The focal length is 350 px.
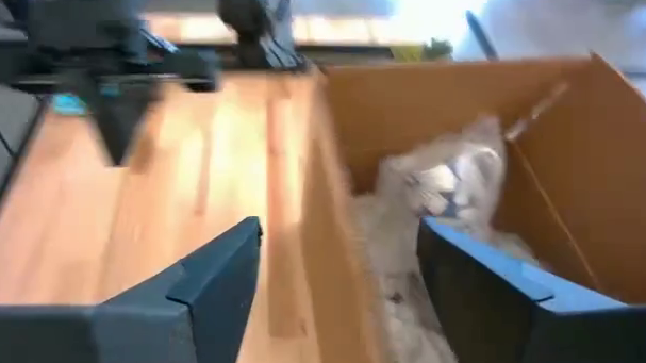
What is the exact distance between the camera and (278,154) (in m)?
0.553

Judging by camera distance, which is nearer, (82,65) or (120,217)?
(82,65)

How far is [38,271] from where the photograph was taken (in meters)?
0.433

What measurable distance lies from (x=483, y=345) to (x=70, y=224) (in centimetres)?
55.2

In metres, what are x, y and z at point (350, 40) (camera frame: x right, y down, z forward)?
(0.052, -0.265, 0.648)

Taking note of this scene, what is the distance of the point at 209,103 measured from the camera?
23.38 inches

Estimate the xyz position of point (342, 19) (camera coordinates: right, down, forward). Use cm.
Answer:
(3.8, -32.1, 68.0)

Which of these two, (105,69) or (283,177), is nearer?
(105,69)

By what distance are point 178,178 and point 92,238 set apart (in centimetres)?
13.8

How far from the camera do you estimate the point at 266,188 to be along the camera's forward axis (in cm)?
52.2

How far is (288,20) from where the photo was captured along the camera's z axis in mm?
597

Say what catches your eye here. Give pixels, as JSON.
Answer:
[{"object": "box wall", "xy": [328, 231]}]

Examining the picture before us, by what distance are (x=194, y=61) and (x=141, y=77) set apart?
0.049 meters

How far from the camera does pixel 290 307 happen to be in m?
0.437

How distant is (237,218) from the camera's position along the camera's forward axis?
0.492 m

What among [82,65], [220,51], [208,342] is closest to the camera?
[208,342]

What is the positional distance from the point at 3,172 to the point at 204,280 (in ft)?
1.977

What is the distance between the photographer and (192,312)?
5.7 cm
